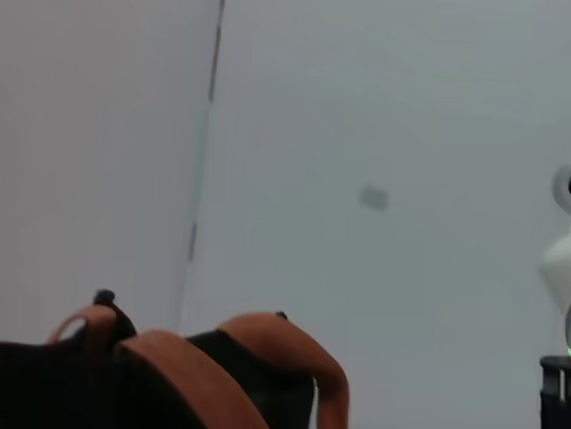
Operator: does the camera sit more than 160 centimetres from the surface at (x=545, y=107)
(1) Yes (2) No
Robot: (2) No
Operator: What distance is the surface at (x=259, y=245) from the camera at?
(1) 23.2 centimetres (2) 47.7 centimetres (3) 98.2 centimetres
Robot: (3) 98.2 centimetres
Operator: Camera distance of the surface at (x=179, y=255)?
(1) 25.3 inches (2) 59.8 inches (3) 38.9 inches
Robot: (3) 38.9 inches
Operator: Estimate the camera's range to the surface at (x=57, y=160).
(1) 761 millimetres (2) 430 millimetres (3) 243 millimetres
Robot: (1) 761 millimetres
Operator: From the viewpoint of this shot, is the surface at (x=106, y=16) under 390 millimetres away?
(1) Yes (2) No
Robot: (2) No
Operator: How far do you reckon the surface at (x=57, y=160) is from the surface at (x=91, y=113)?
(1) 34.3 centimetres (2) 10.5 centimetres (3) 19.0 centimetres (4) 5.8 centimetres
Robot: (4) 5.8 centimetres
